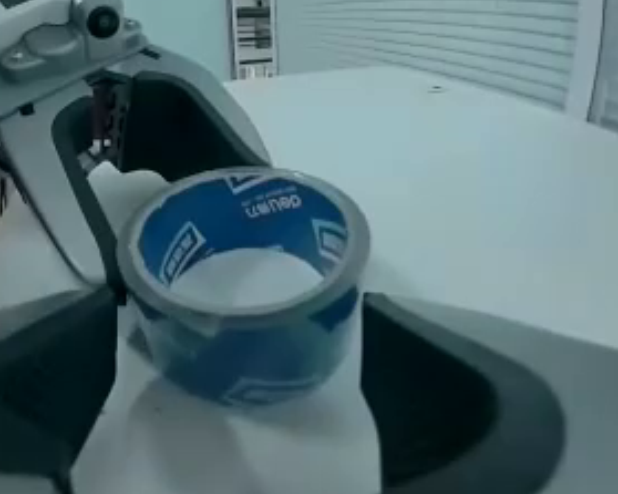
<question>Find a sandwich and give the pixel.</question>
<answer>No sandwich in view.</answer>
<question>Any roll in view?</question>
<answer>Yes.</answer>
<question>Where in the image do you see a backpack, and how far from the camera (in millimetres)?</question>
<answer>Backpack not found.</answer>
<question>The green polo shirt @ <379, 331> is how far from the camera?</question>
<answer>Not in view.</answer>
